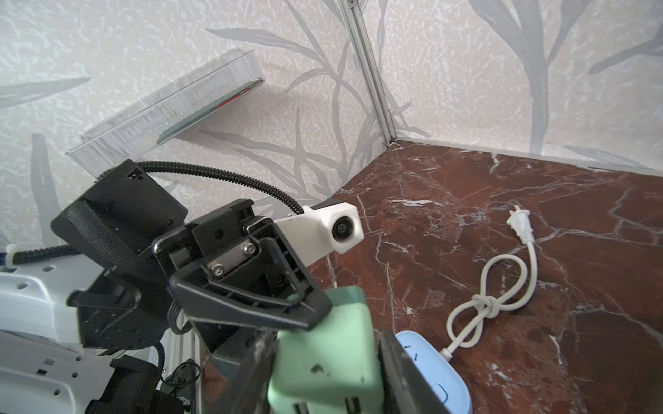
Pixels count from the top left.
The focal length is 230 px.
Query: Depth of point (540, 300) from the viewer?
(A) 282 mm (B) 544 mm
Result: A
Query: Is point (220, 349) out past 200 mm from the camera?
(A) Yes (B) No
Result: B
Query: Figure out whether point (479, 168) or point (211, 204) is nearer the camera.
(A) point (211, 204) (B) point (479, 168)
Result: B
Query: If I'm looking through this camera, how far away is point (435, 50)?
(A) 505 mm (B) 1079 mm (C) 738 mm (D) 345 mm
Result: A
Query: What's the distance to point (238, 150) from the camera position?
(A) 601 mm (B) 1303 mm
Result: A
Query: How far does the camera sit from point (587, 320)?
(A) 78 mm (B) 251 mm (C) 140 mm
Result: B
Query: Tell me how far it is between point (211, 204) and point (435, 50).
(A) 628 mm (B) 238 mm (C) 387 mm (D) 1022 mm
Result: A
